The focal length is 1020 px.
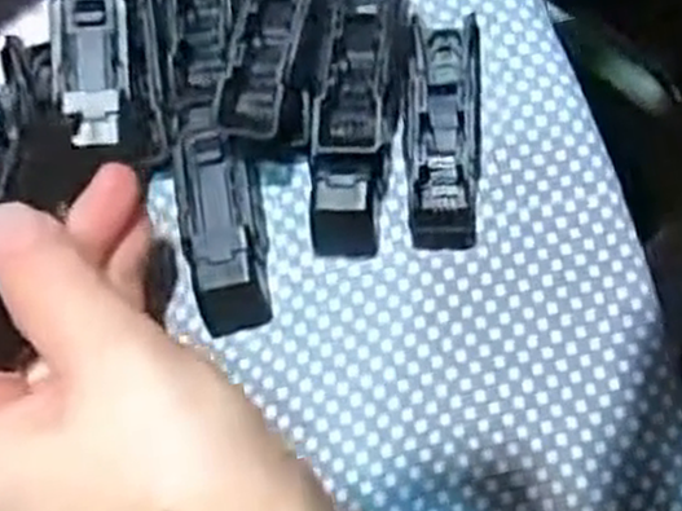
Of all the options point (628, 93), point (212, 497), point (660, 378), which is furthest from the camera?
point (628, 93)

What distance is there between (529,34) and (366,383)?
0.376 ft

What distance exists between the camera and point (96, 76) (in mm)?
294

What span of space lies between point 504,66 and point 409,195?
4.9cm

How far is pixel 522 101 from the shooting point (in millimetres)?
296

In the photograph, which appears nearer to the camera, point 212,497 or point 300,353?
point 212,497

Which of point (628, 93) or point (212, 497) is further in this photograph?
point (628, 93)

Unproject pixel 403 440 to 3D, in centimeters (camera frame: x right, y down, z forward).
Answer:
(1.7, 5.0, 28.2)

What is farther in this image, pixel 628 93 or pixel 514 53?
pixel 628 93

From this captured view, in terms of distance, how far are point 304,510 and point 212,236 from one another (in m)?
0.099

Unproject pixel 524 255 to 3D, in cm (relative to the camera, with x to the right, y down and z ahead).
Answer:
(5.2, 0.0, 28.6)

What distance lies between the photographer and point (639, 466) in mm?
271

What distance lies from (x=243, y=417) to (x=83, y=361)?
0.034 meters

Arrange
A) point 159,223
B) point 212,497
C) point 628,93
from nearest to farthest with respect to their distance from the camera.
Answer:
point 212,497 → point 159,223 → point 628,93

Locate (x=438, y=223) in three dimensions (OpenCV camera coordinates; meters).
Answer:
(0.028, -0.009, 0.290)

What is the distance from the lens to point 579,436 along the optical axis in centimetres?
27.5

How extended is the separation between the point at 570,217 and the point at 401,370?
0.064 metres

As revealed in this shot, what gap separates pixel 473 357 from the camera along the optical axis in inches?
11.16

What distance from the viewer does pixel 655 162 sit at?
579 mm

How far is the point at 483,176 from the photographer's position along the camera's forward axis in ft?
0.962

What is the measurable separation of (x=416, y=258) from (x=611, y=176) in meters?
0.062

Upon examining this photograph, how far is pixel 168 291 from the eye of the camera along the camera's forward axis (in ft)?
1.015

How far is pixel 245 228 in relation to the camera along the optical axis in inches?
11.38
